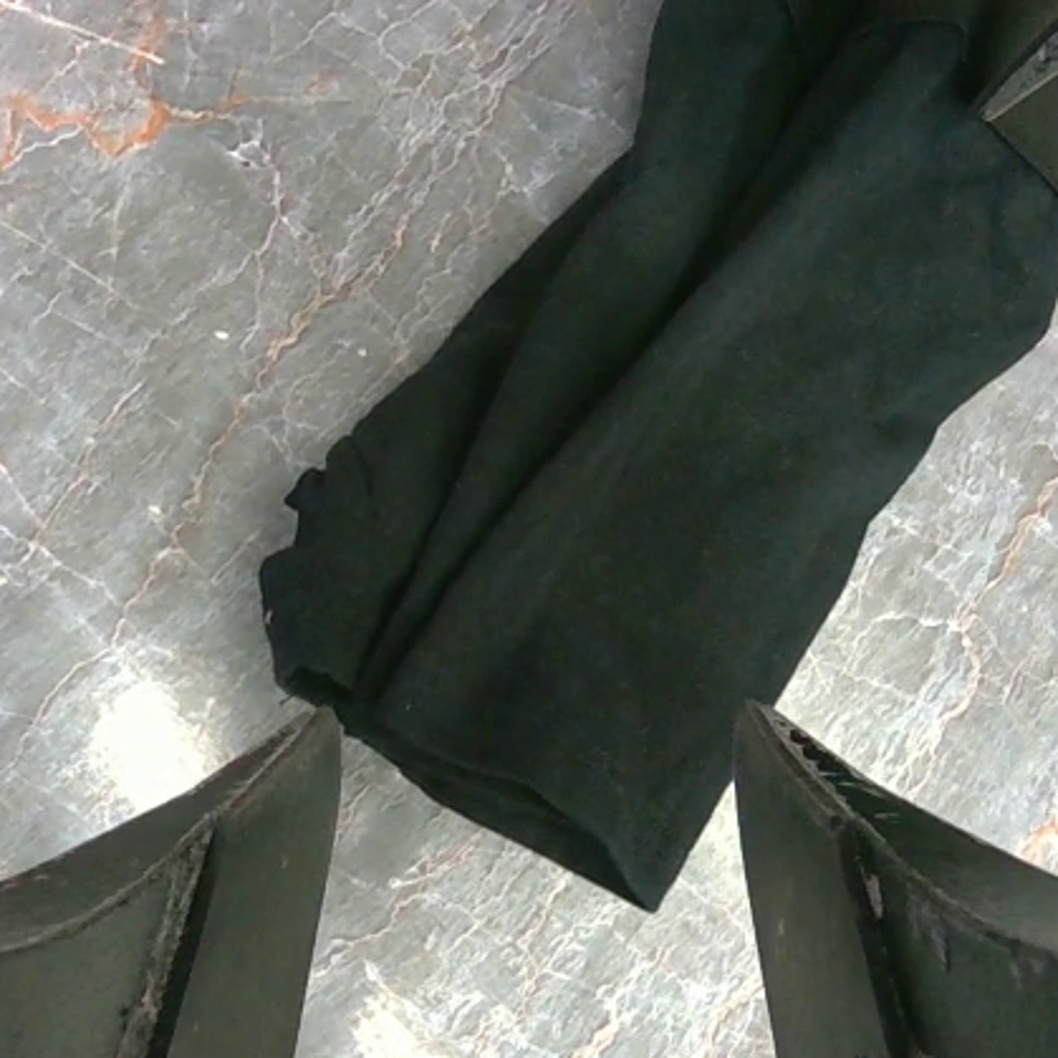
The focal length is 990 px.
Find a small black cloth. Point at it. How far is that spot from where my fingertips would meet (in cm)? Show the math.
Where the fingertips would meet: at (535, 733), depth ≈ 14.9 cm
Small black cloth: at (579, 544), depth ≈ 21.4 cm
Ahead = object depth - fingertip depth = 21.4 - 14.9 = 6.5 cm
Right of the fingertips ≈ 0.9 cm
Down from the fingertips ≈ -3.3 cm
Straight-line distance = √(ahead² + right² + down²) = √(6.5² + 0.9² + (-3.3)²) = 7.3 cm
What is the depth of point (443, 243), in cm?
21.7
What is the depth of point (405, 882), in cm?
21.9
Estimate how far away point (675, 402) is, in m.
0.215
